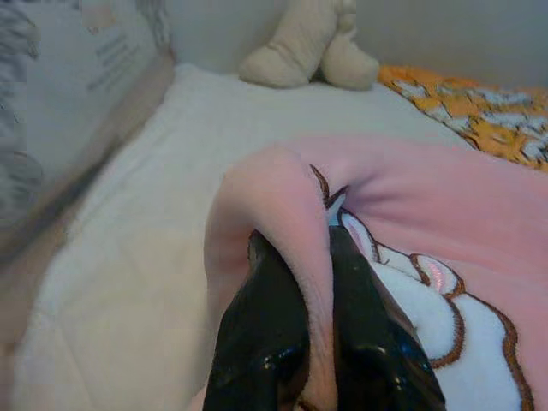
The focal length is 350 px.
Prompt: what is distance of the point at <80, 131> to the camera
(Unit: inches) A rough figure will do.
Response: It's 21 in away.

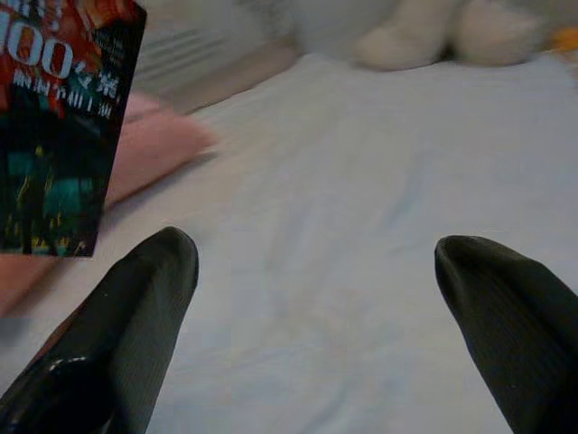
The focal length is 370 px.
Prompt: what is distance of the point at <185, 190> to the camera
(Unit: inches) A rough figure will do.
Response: It's 20 in away.

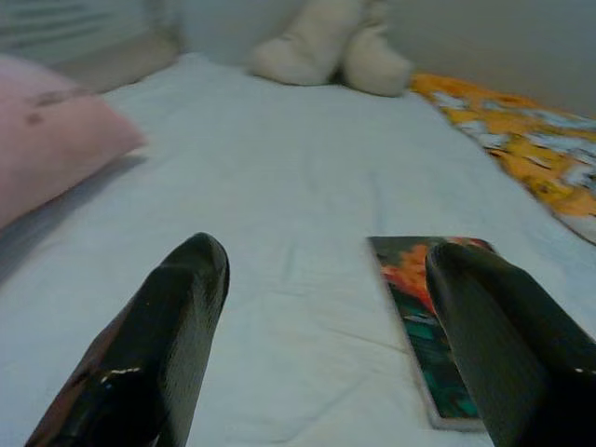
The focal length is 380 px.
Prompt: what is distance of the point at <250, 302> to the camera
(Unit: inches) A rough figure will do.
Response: It's 12 in away.

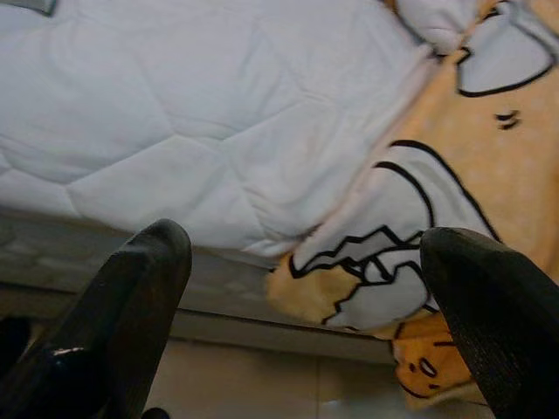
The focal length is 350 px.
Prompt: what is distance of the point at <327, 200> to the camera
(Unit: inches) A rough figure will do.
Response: It's 12 in away.

